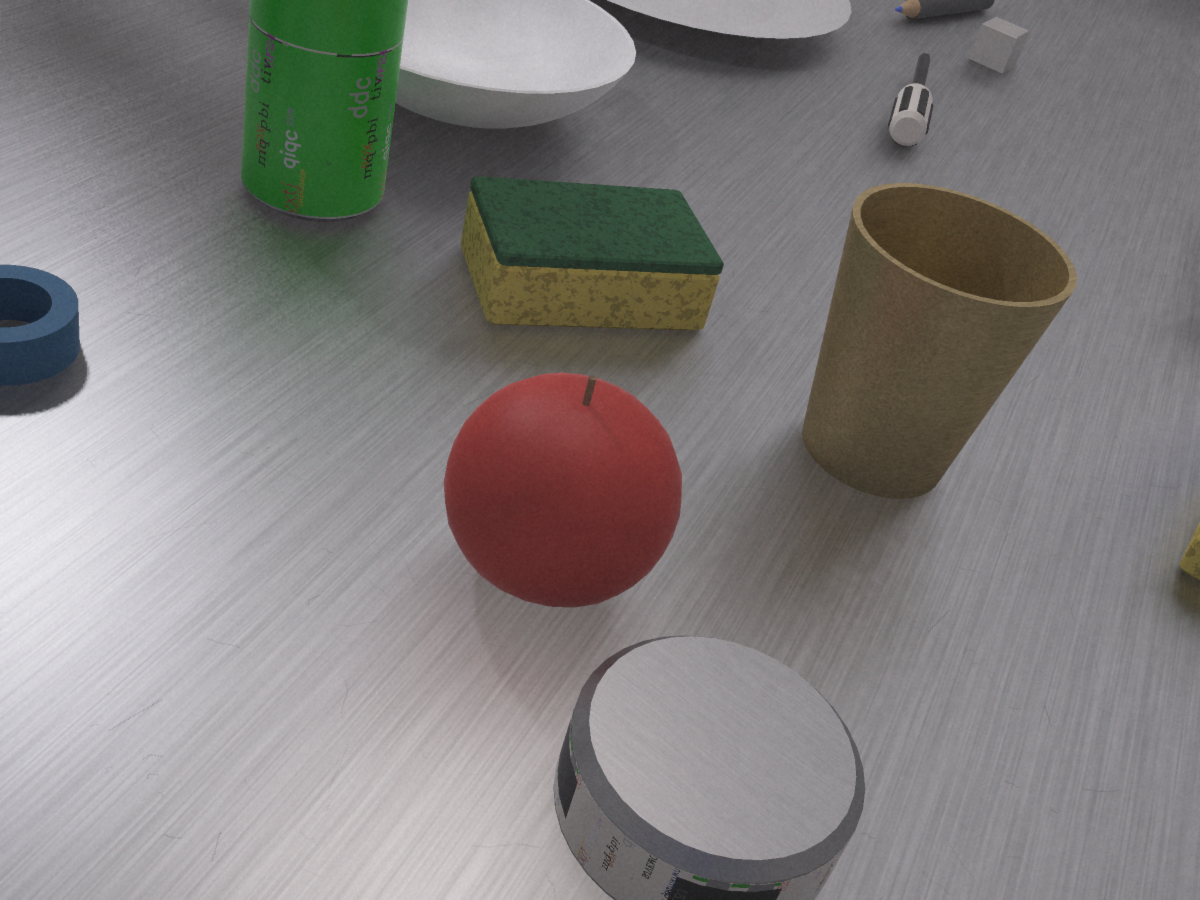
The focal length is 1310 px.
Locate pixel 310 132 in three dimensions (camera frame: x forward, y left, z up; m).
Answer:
(0.566, 0.125, 0.138)

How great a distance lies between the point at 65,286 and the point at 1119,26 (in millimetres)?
961

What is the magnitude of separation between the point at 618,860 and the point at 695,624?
118mm

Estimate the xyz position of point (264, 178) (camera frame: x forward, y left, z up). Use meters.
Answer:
(0.585, 0.150, 0.122)

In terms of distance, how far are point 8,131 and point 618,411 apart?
14.25 inches

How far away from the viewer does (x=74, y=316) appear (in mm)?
476

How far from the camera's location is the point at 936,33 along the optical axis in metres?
1.005

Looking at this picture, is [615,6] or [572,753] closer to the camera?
[572,753]

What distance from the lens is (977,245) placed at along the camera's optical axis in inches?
20.78

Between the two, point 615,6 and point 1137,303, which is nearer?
point 1137,303

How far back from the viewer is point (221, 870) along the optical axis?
13.40 inches

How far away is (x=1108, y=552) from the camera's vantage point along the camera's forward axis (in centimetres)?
53.2

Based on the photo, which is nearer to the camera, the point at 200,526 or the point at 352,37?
the point at 200,526

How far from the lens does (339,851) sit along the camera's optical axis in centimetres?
35.2

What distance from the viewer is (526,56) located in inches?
30.46

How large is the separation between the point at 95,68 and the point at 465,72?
0.657 feet

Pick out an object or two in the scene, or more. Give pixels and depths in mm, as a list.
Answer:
- can [706,776]: 354 mm
- bowl [508,60]: 774 mm

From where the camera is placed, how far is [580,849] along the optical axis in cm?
35.8
